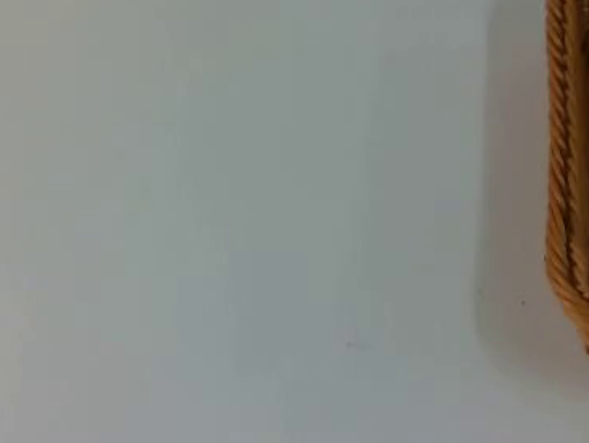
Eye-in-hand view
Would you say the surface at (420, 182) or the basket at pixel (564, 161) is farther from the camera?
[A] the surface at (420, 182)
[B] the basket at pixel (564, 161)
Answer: [A]
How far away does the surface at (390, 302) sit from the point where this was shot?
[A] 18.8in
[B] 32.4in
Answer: [A]
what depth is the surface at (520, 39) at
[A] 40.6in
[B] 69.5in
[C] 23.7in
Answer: [C]
